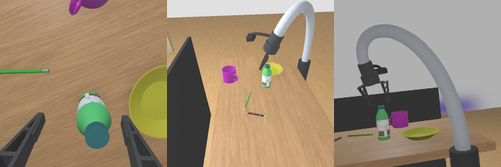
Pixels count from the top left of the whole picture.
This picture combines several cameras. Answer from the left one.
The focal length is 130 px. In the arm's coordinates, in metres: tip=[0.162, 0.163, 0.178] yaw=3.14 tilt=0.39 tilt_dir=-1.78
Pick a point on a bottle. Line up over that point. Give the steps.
Bottle: pixel (93, 120)
Where the gripper would land: (82, 90)
Error right in the image ≈ 0.014 m
Error up in the image ≈ -0.014 m
Image right, in the arm's axes = (cos(yaw), sin(yaw)) = (cos(3.14), sin(3.14)) = (-1.000, 0.002)
Image up, in the arm's axes = (-sin(yaw), cos(yaw)) = (-0.002, -1.000)
Move = error right · image right + error up · image up = 0.014 · (-1.000, 0.002) + (-0.014) · (-0.002, -1.000) = (-0.014, 0.014) m
Target = tip + move = (0.162, 0.163) + (-0.014, 0.014) = (0.148, 0.177) m
Length of the move = √((-0.014)² + 0.014²) = 0.01980 m
Lined up already (within 0.02 m)? 0.01980 < 0.02, so yes
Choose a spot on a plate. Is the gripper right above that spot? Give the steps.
Plate: pixel (165, 101)
Where the gripper would land: (82, 90)
Error right in the image ≈ 0.198 m
Error up in the image ≈ -0.023 m
Image right, in the arm's axes = (cos(yaw), sin(yaw)) = (cos(3.14), sin(3.14)) = (-1.000, 0.002)
Image up, in the arm's axes = (-sin(yaw), cos(yaw)) = (-0.002, -1.000)
Move = error right · image right + error up · image up = 0.198 · (-1.000, 0.002) + (-0.023) · (-0.002, -1.000) = (-0.198, 0.023) m
Target = tip + move = (0.162, 0.163) + (-0.198, 0.023) = (-0.036, 0.186) m
Length of the move = √((-0.198)² + 0.023²) = 0.199 m
Lined up (within 0.02 m)? 0.199 ≥ 0.02, so no
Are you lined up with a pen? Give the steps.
Pen: pixel (14, 71)
Where the gripper would land: (82, 90)
Error right in the image ≈ -0.143 m
Error up in the image ≈ 0.040 m
Image right, in the arm's axes = (cos(yaw), sin(yaw)) = (cos(3.14), sin(3.14)) = (-1.000, 0.002)
Image up, in the arm's axes = (-sin(yaw), cos(yaw)) = (-0.002, -1.000)
Move = error right · image right + error up · image up = -0.143 · (-1.000, 0.002) + 0.040 · (-0.002, -1.000) = (0.143, -0.040) m
Target = tip + move = (0.162, 0.163) + (0.143, -0.040) = (0.305, 0.123) m
Length of the move = √(0.143² + (-0.040)²) = 0.148 m
Lined up (within 0.02 m)? 0.148 ≥ 0.02, so no
